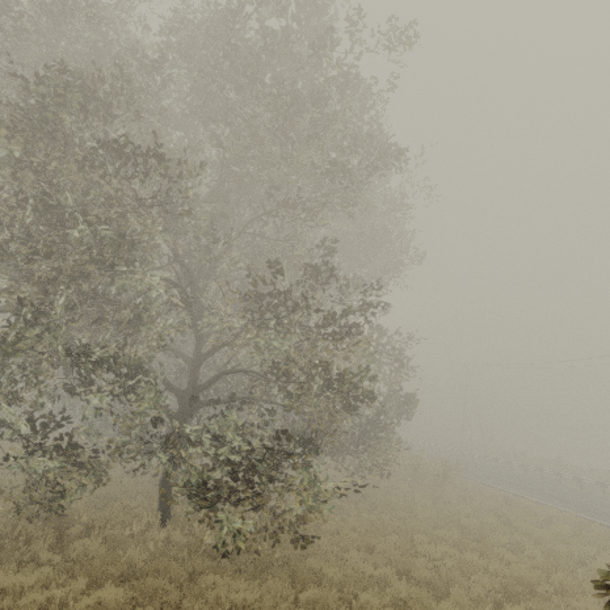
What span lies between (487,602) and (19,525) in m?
11.3

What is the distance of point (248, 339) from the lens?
10941 mm

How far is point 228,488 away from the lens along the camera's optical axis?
29.7ft

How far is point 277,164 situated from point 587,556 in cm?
1568

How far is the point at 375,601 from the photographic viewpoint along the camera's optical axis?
811 cm

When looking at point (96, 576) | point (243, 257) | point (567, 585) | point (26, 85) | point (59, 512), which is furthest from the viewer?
point (243, 257)

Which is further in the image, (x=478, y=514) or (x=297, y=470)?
(x=478, y=514)

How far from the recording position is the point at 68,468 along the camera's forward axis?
10518mm

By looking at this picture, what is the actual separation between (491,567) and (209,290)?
11.1 metres

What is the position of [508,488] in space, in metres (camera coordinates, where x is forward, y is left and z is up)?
(24.88, -12.88, -11.63)

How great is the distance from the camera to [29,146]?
8660 mm

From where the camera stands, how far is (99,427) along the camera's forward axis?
76.8 ft

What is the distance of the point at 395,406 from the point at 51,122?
17.7 metres

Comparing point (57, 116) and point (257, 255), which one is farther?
point (257, 255)

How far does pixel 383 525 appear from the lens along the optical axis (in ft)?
43.7

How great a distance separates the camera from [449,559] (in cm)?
1100

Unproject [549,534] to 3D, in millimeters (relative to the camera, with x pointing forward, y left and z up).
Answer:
(14076, -8876, -8349)

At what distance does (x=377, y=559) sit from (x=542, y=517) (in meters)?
11.2

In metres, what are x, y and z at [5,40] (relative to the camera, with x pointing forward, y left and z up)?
(11.04, 7.07, 6.24)

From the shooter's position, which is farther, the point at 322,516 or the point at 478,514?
the point at 478,514

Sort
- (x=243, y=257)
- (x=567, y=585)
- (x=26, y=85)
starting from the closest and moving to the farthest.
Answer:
(x=26, y=85) → (x=567, y=585) → (x=243, y=257)
